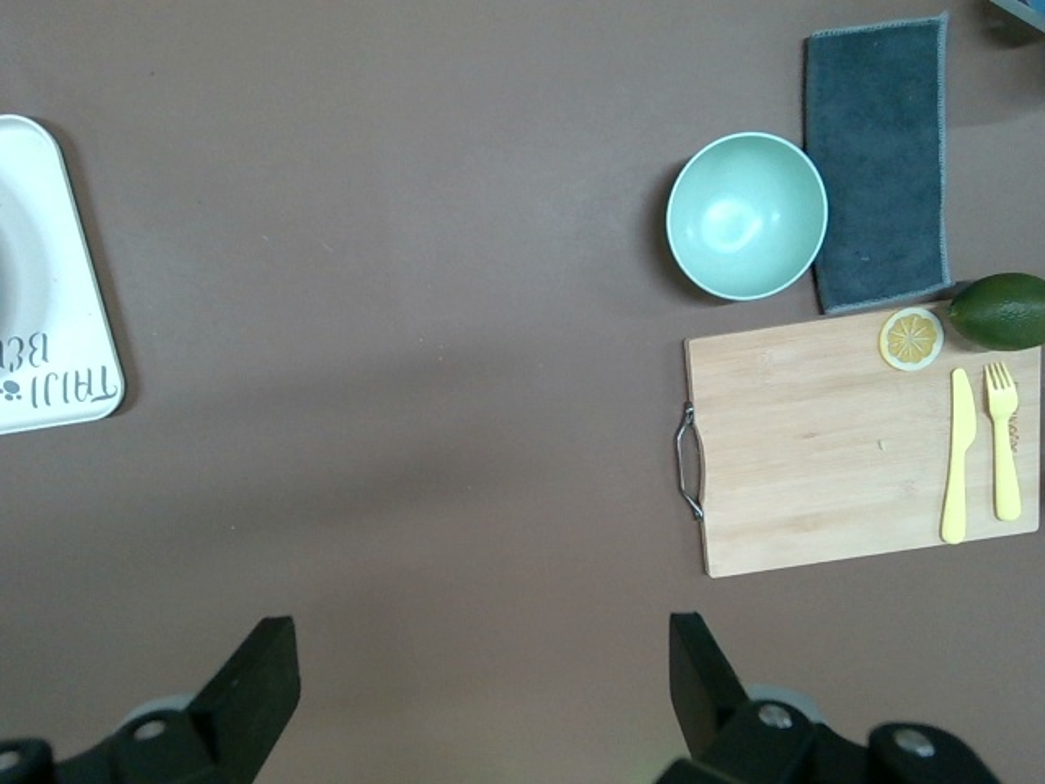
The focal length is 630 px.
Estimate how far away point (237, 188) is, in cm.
55.2
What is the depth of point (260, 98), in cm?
53.8
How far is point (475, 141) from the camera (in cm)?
54.9
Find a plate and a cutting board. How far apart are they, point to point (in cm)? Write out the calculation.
Plate: at (59, 366), depth ≈ 57.4 cm
Cutting board: at (825, 440), depth ≈ 59.5 cm
Gap across the image ≈ 71.4 cm
Depth gap = 59.5 - 57.4 = 2.1 cm
Total distance = √(gap across the image² + depth gap²) = √(71.4² + 2.1²) = 71.4 cm
